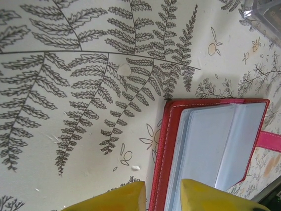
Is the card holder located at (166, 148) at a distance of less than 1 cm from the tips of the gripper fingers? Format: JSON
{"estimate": false}
